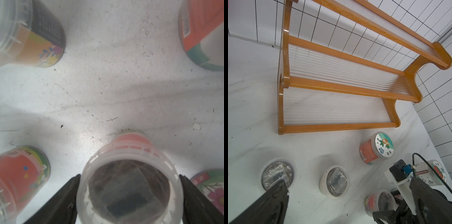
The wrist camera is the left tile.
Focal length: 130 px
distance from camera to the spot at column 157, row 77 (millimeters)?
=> 120 mm
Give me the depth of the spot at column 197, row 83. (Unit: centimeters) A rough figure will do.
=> 11 cm
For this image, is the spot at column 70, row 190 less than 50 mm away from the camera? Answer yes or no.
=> no
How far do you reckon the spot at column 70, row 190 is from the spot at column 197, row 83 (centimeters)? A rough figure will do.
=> 13 cm
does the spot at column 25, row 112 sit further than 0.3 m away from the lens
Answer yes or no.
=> no
